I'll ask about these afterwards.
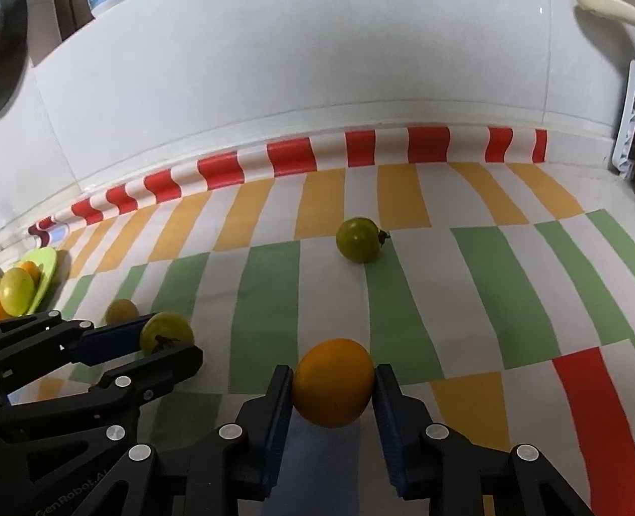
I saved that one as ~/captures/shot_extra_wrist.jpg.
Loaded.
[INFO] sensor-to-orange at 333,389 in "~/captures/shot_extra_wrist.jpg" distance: 98 mm
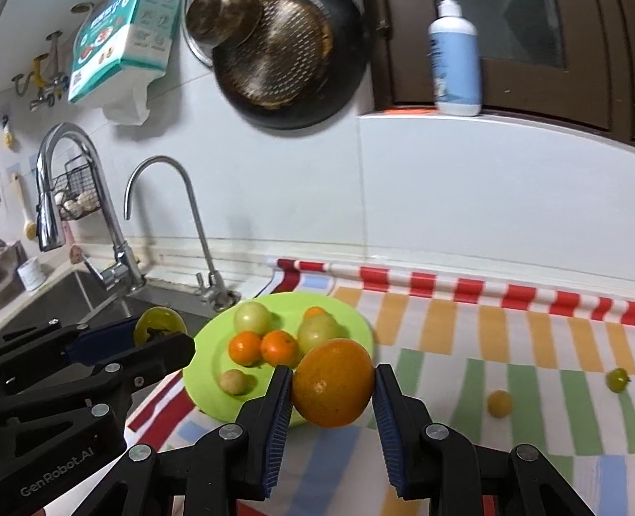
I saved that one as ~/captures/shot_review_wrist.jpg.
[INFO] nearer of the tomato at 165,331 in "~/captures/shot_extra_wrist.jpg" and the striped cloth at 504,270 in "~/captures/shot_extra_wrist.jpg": The tomato
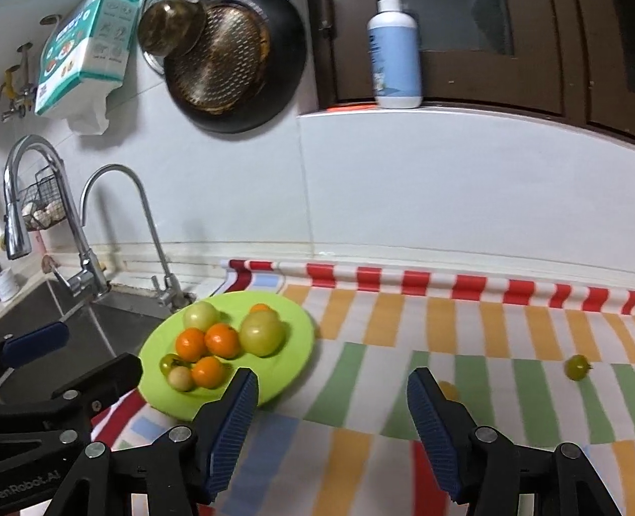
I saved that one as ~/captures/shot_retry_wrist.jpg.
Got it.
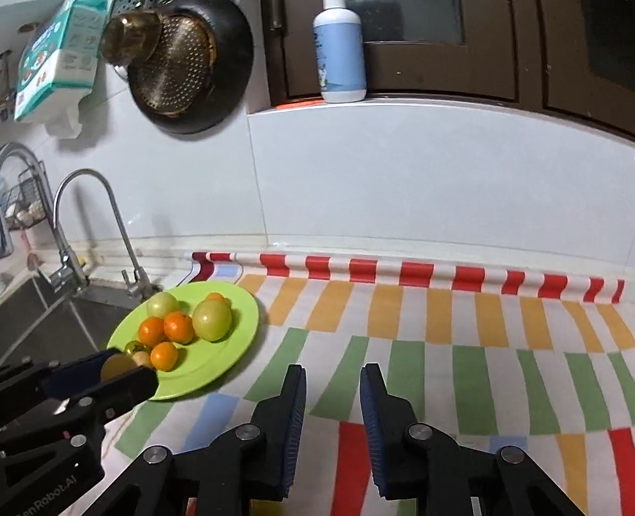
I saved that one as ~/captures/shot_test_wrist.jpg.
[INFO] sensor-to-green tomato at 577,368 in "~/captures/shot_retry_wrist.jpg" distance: 227 mm
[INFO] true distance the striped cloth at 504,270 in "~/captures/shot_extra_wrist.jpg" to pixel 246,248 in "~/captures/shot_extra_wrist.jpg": 182 mm
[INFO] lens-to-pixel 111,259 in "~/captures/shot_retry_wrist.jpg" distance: 645 mm
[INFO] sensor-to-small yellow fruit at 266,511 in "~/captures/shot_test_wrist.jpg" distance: 178 mm
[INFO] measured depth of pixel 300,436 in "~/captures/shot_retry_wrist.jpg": 239 mm
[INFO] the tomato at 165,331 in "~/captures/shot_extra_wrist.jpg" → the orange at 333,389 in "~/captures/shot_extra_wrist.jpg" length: 91 mm
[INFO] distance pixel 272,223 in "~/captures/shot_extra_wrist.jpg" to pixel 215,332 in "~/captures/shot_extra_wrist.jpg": 106 mm
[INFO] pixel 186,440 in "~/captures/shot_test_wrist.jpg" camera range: 238 mm
